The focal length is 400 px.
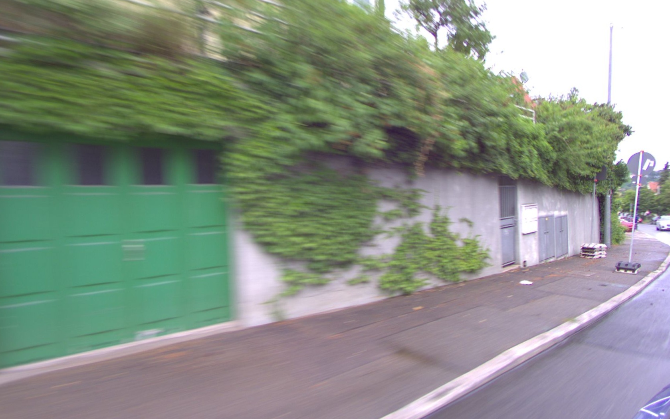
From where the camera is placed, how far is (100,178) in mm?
4058

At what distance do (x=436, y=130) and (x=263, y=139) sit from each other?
122 inches

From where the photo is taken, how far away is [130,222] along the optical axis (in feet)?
14.0

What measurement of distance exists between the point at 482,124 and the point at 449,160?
925mm

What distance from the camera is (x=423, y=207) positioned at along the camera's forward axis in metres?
7.05

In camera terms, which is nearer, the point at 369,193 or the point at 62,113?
the point at 62,113

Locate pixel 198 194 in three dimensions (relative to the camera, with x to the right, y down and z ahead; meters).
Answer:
(-1.61, -0.17, 4.68)

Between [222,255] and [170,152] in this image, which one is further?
[222,255]

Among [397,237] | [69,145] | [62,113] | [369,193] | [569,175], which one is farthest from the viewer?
[569,175]

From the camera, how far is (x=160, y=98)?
4086mm

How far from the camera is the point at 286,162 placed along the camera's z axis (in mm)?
4881

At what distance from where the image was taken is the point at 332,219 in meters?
5.50

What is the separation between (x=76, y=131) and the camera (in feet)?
12.0

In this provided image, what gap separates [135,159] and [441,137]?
438 cm

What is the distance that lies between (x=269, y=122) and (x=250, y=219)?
117 centimetres

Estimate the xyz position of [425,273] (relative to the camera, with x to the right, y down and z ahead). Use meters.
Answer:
(1.61, 1.10, 7.04)

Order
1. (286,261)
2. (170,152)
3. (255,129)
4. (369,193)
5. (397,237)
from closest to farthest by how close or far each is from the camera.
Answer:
(170,152) → (255,129) → (286,261) → (369,193) → (397,237)

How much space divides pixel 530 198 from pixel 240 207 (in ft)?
27.7

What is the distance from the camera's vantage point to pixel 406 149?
6418 mm

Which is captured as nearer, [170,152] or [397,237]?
[170,152]

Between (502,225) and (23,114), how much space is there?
894 cm

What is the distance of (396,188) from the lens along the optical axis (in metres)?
6.54

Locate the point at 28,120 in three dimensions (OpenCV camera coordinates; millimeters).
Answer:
(-2680, -750, 3472)
